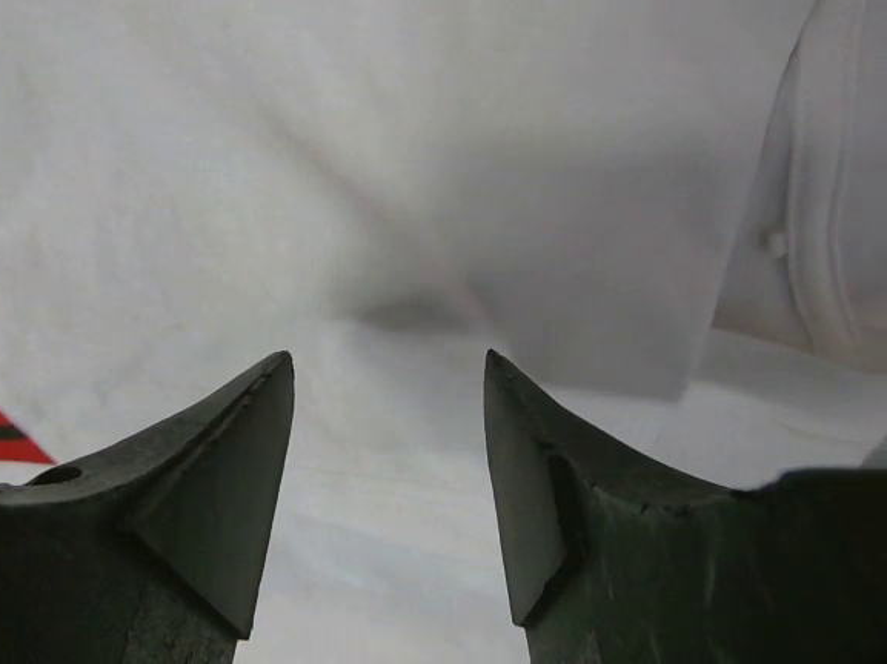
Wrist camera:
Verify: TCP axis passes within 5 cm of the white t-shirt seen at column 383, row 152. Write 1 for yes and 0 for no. 1
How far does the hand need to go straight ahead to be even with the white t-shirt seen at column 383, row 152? 4.3 cm
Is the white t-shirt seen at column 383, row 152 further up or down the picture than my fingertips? up
